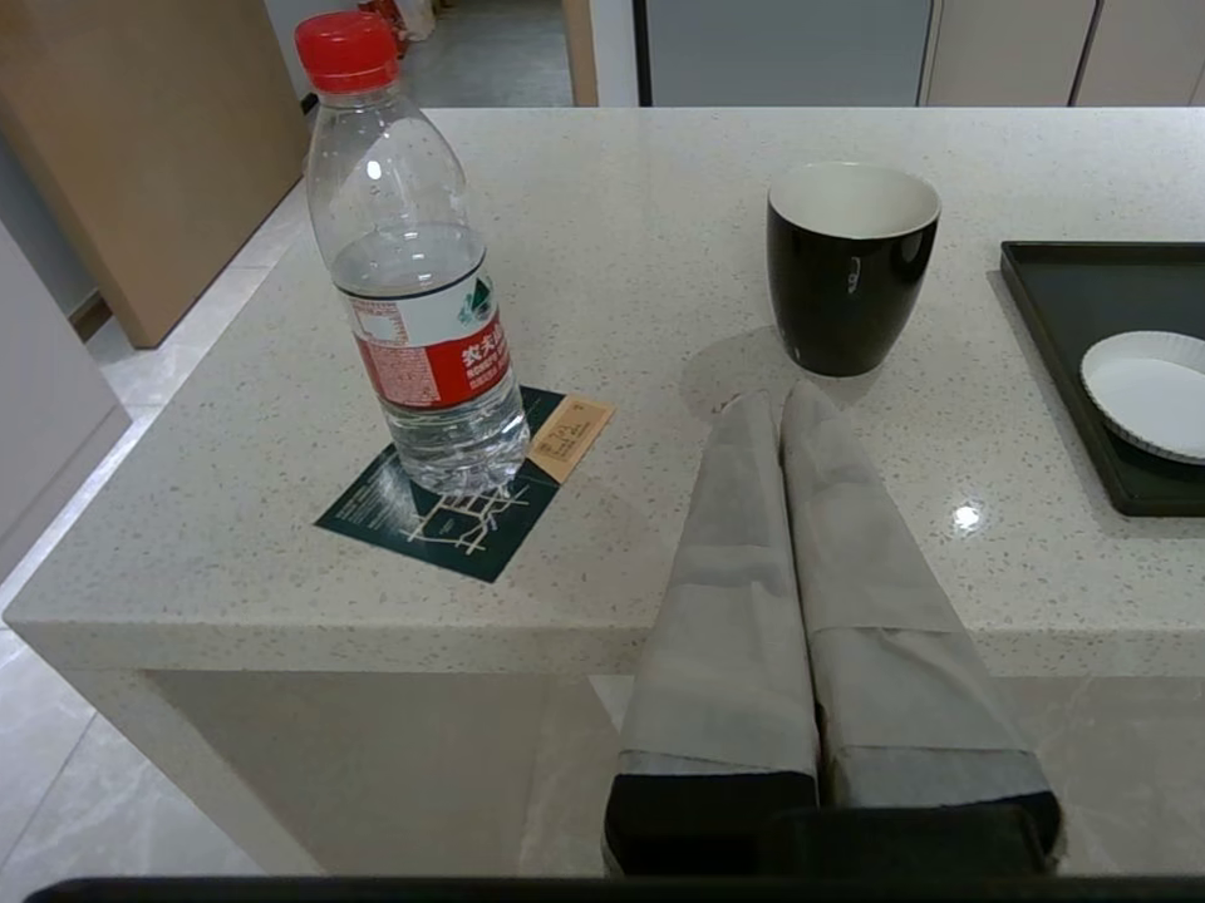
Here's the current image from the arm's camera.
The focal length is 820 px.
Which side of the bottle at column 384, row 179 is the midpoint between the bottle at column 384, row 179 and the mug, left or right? Right.
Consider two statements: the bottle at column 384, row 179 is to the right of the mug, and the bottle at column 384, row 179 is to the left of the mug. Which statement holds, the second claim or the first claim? The second claim.
